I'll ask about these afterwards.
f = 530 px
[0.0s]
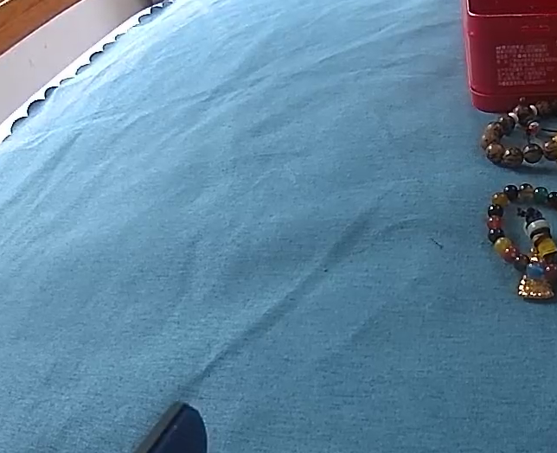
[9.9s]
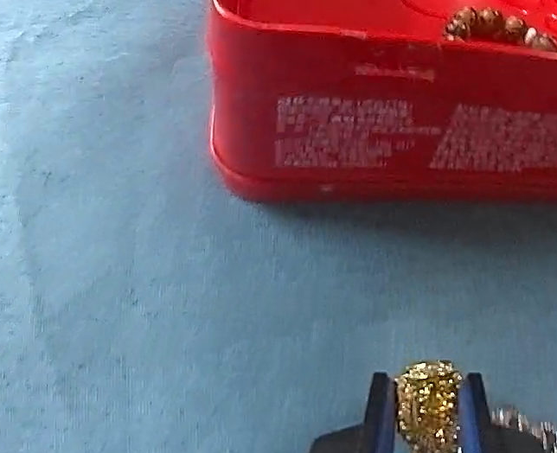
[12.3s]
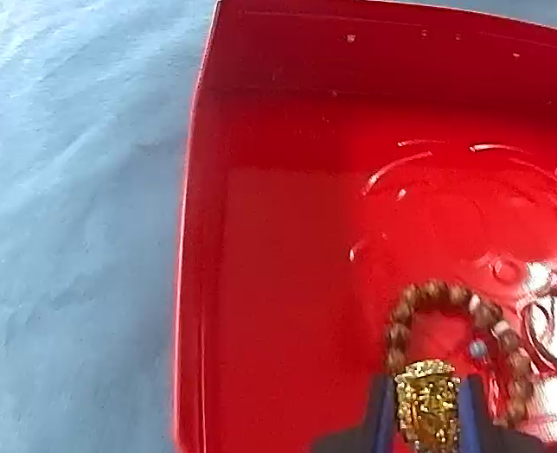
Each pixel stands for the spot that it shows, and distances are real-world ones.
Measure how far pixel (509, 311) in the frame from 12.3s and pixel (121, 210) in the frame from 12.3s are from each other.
19.0 centimetres
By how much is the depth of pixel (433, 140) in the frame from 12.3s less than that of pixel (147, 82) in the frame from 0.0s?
24.3 centimetres
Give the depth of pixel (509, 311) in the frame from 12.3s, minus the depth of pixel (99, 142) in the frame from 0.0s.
-22.1 centimetres
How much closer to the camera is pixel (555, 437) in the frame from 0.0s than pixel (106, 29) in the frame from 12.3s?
17.8 centimetres
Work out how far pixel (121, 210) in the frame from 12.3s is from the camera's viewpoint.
24.9 centimetres
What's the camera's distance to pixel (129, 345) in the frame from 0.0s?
25.3 centimetres
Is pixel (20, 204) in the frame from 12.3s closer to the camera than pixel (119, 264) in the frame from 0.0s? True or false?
true
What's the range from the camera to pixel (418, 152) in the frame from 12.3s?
28.3 centimetres
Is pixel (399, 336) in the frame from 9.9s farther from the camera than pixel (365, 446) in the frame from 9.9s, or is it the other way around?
pixel (399, 336) in the frame from 9.9s
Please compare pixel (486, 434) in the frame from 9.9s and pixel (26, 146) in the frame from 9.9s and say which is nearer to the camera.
pixel (486, 434) in the frame from 9.9s
